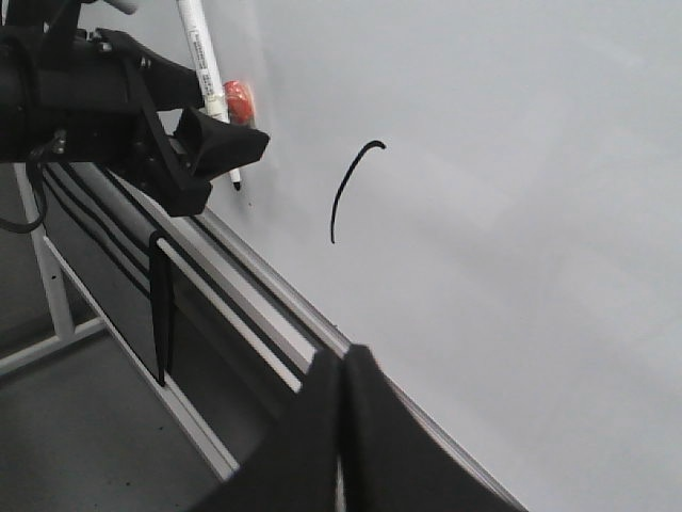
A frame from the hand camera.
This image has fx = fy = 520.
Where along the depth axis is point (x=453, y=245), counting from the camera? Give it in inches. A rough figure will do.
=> Around 11 in
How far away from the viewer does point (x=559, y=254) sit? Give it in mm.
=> Around 232 mm
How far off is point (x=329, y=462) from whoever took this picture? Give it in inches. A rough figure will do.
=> Around 3 in
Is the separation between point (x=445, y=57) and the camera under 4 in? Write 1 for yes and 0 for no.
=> 0
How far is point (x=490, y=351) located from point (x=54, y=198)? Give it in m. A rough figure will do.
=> Around 0.71 m
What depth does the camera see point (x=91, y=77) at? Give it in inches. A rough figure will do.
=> Around 10 in
